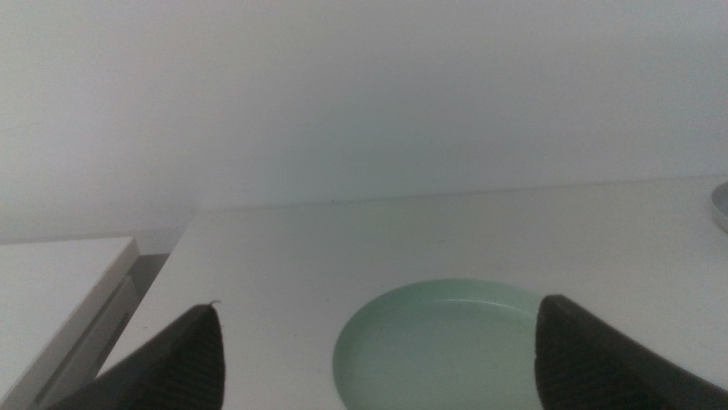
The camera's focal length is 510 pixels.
How far does the hand have to reach forward to get level with the green bowl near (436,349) (cm)? A rough figure will do. Say it as you would aloud.
Twenty-three centimetres.
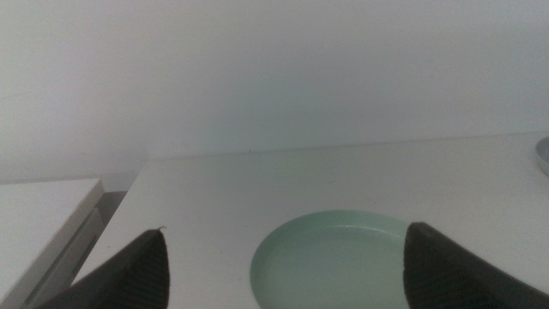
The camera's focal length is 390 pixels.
How far does the hand have to reach forward to get level with the green bowl near (328,260) (cm)? A rough figure will do. Say it as you would aloud.
Twenty-three centimetres.
